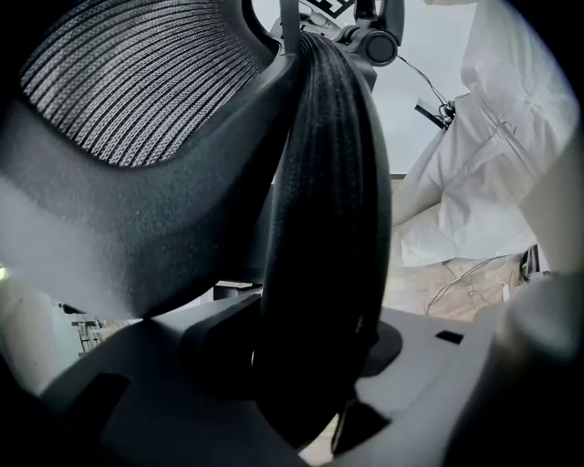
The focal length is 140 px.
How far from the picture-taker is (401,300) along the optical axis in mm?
698

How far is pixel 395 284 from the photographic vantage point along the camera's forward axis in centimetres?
73.6

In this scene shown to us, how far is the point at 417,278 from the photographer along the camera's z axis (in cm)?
70.3
